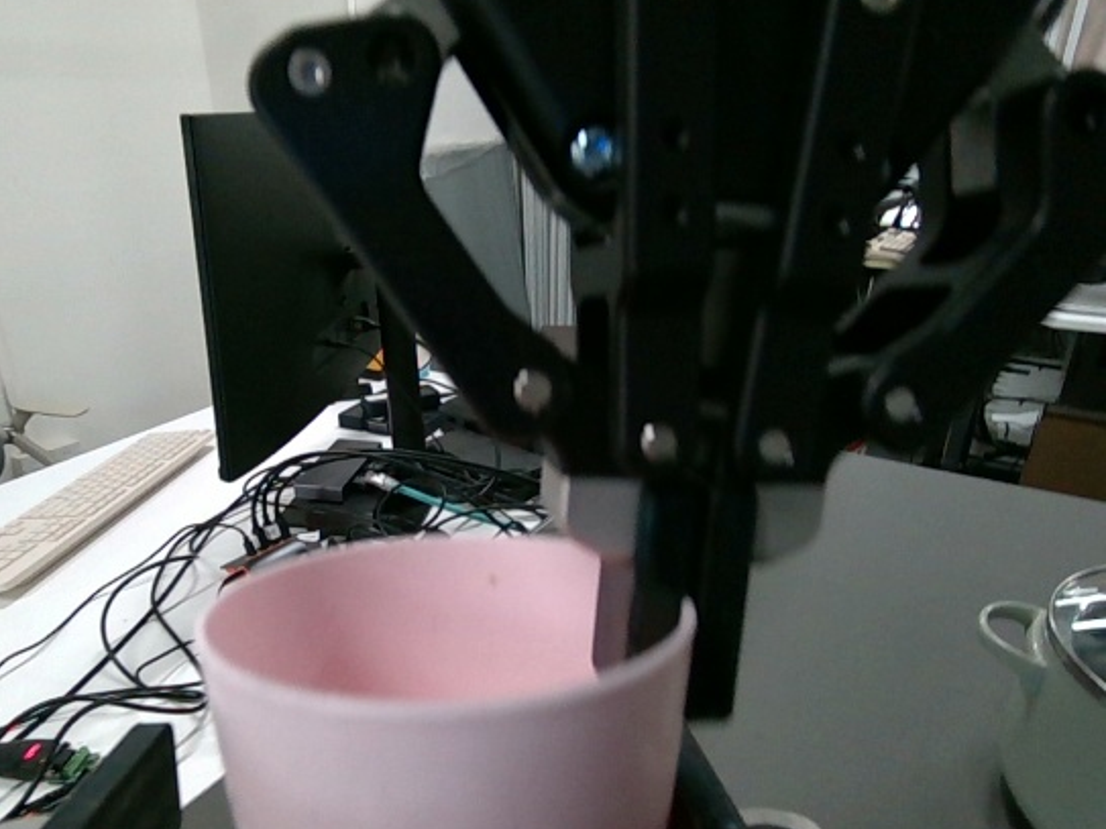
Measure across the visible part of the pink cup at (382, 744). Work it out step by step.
Actual size ≈ 6.5 cm
Edges: (220, 744), (677, 744)
Size in the image = 677 - 220 = 457 px
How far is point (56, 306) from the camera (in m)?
2.136
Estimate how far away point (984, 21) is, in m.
0.109
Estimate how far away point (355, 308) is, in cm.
97.6
